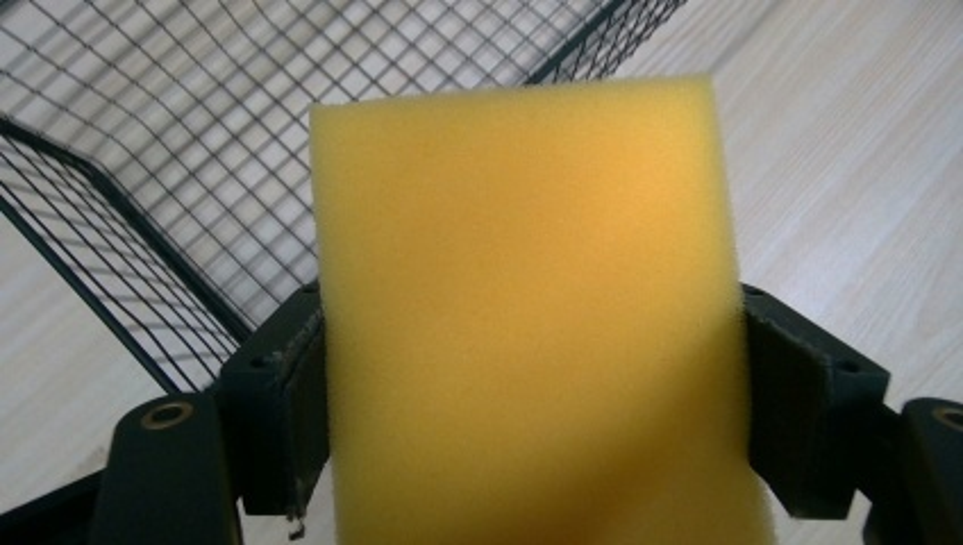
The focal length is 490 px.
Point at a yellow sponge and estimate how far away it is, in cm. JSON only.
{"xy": [539, 412], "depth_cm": 7.0}
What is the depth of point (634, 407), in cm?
7.1
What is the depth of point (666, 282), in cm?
7.2
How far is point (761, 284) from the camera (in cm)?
21.7
